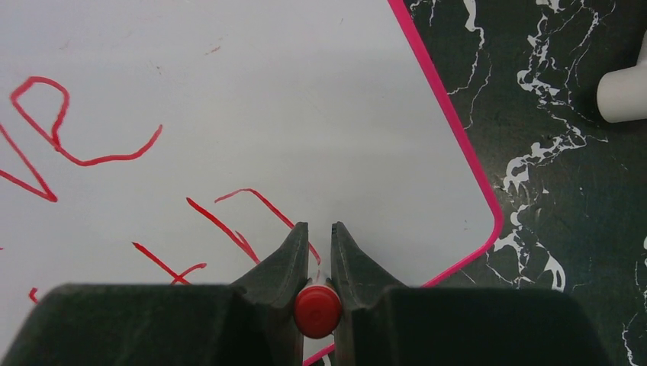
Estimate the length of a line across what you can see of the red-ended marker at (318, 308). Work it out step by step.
True size ≈ 1.4 cm
Endpoints: (301, 332), (333, 288)
Size in the image = √((333 - 301)² + (332 - 288)²) = 54 px
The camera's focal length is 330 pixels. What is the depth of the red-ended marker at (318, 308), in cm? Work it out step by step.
Distance from the camera = focal length × true size / size in the image = 330 × 1.4 / 54 = 8.6 cm
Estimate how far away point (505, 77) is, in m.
0.252
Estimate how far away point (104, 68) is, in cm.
13.3
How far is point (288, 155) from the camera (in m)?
0.164
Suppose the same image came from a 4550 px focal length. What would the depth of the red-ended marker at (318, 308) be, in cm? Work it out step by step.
Distance from the camera = focal length × true size / size in the image = 4550 × 1.4 / 54 = 118.0 cm
